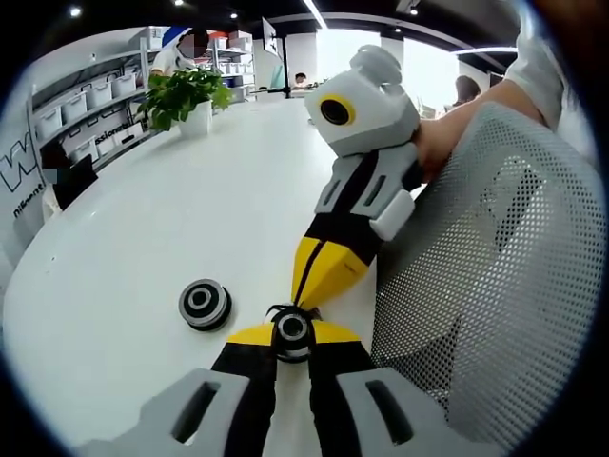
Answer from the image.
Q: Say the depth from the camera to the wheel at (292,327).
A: About 125 mm.
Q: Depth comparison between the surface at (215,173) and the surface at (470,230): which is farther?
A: The surface at (215,173).
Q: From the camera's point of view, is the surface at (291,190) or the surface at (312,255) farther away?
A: The surface at (291,190).
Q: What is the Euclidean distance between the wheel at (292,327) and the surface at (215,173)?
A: About 318 mm.
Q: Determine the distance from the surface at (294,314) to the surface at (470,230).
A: About 146 mm.
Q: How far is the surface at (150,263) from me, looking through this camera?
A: About 185 mm.
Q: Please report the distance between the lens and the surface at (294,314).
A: About 128 mm.
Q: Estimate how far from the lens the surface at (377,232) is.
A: About 112 mm.
